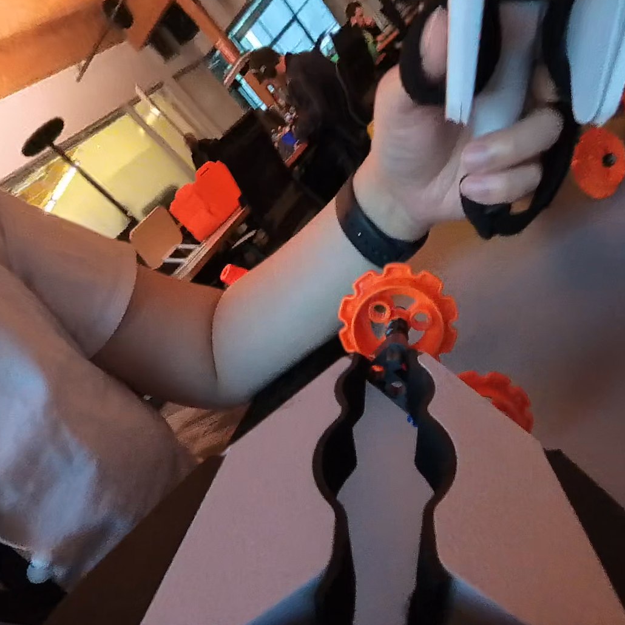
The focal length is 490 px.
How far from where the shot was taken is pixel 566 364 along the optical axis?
0.21 m

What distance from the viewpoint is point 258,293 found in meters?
0.40

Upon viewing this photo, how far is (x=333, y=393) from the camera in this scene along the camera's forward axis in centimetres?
11.2

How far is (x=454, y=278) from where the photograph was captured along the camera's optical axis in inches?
14.50

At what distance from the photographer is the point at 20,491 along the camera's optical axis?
0.30 meters

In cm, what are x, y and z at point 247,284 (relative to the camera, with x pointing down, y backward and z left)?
(-1.8, -40.9, 4.7)

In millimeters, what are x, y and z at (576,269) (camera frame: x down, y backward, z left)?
(-24, -262, -149)

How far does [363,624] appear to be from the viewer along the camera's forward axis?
18.5 cm

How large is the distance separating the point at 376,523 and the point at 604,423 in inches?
4.61

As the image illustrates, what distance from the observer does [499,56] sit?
225mm

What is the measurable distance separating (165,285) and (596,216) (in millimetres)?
320

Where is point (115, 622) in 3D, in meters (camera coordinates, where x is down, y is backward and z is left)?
(0.042, -0.064, 0.026)

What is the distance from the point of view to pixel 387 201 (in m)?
0.31

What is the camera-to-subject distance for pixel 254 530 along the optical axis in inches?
3.00
